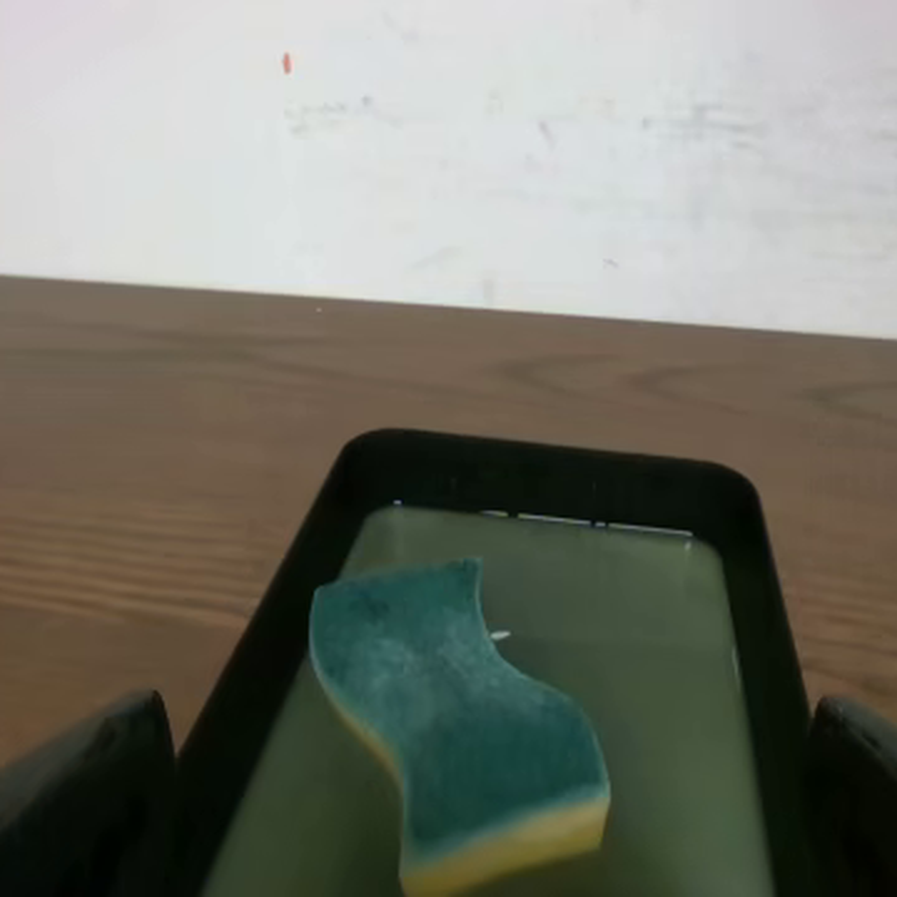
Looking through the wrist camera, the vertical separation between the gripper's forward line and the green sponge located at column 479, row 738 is 12.2 cm down.
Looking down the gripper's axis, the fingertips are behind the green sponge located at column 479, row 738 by 11.9 cm.
